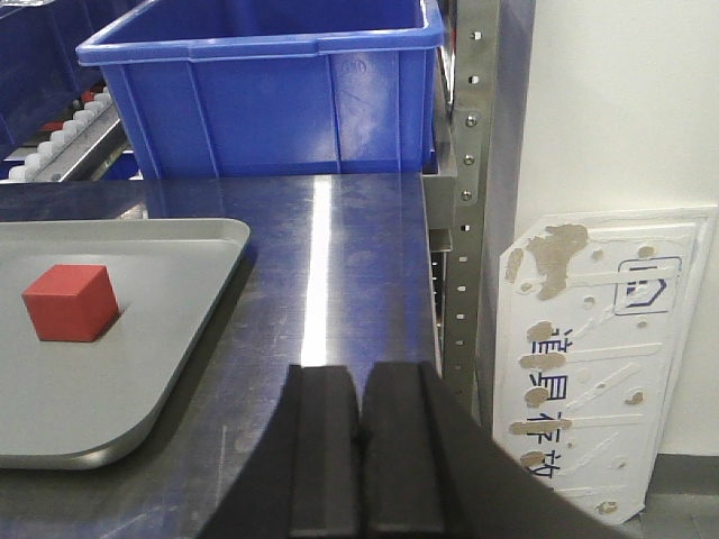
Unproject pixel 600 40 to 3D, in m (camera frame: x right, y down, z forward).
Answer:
(0.304, -0.266, 0.709)

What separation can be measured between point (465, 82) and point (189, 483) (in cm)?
56.1

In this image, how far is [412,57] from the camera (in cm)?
52.0

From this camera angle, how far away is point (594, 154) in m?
0.781

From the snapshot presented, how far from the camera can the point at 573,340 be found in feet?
3.009

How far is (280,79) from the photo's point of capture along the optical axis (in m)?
0.538

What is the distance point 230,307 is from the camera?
37.9cm

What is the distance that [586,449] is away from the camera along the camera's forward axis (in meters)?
1.024

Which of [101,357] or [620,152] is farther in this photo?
[620,152]

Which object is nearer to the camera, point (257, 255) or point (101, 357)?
point (101, 357)

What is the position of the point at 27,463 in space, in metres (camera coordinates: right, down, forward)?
(-0.155, 0.099, 0.262)

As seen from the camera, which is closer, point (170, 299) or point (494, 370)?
point (170, 299)

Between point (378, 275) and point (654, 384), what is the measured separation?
0.776 m

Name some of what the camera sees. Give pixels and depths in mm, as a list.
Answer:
- small bright red cube [71, 301]: 332 mm

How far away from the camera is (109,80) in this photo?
0.546m

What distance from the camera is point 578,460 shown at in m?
1.034

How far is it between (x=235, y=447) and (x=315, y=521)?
21.8 cm

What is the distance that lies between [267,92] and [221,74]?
0.046 m
